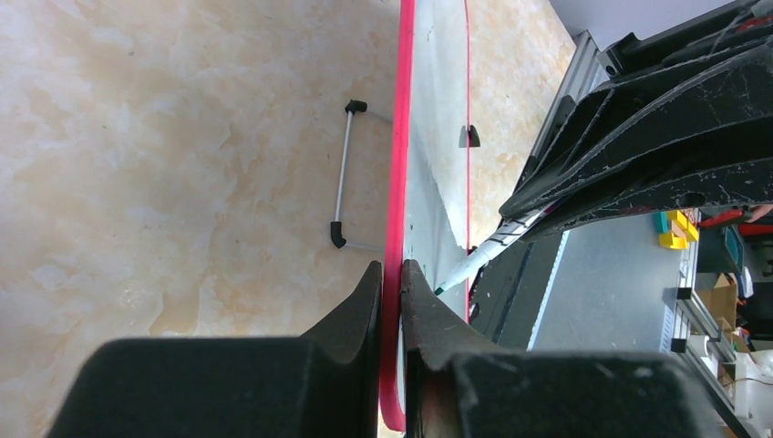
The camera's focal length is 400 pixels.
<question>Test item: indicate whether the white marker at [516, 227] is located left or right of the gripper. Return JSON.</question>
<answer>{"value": "right"}</answer>
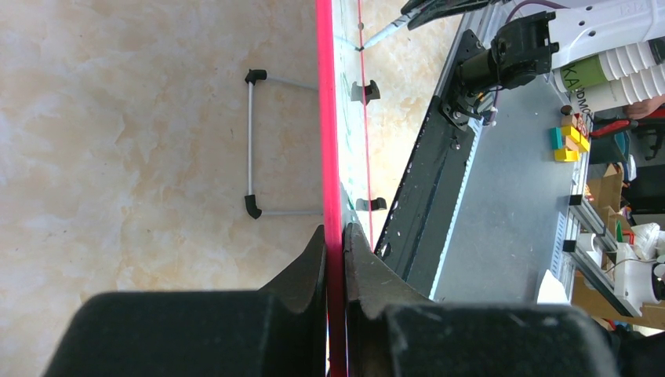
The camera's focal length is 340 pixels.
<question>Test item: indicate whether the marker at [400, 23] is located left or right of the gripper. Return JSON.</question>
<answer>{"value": "right"}</answer>
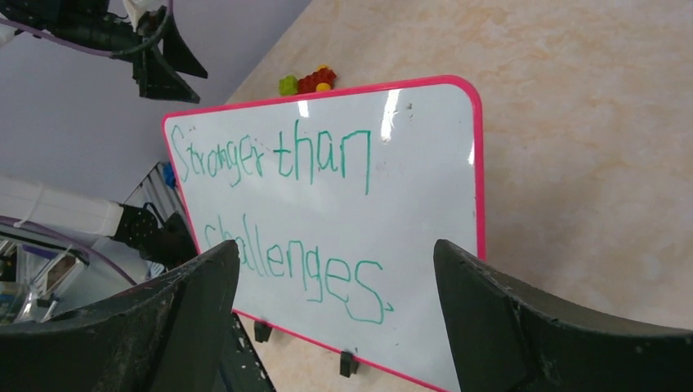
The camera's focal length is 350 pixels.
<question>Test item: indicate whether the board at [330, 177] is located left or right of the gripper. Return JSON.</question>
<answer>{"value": "left"}</answer>
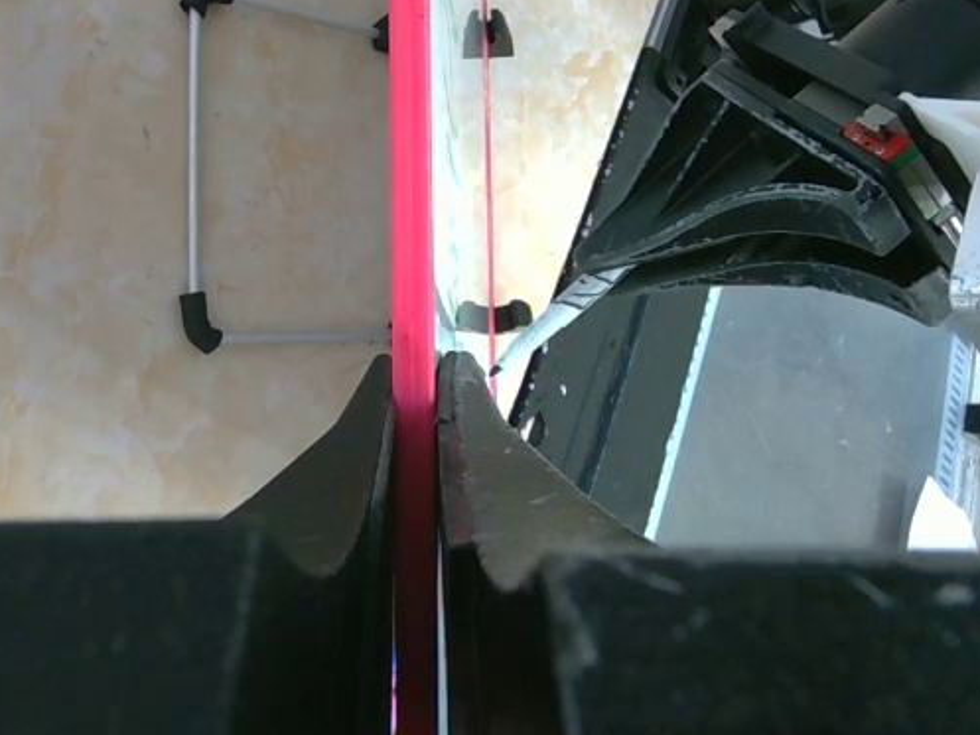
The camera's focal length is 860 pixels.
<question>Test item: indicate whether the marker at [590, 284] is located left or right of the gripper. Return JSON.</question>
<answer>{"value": "right"}</answer>
